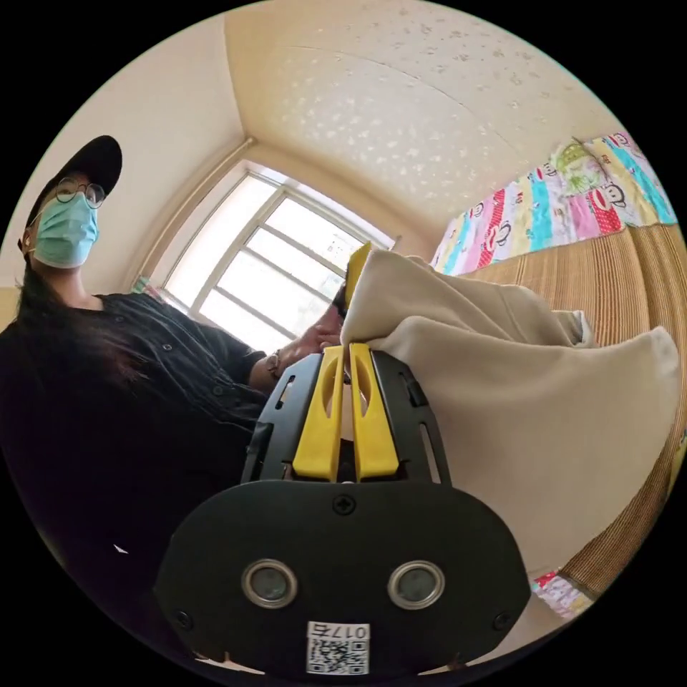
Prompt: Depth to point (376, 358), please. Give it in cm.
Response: 10.5 cm.

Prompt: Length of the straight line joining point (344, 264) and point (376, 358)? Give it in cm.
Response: 201.3 cm.

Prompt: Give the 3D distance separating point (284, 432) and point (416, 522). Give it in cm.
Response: 5.3 cm.

